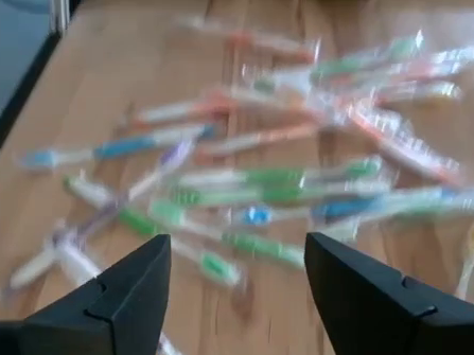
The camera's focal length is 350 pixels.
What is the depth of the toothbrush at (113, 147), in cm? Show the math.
Physical span: about 19.1 cm
Edges: (20, 164), (214, 129)
Span in the image = sqrt((214 - 20)^2 + (164 - 129)^2) = 197 px
Depth = focal length * physical span / span in the image = 350 * 19.1 / 197 = 33.9 cm
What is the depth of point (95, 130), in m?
0.350
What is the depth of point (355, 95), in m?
0.344
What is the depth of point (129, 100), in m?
0.374
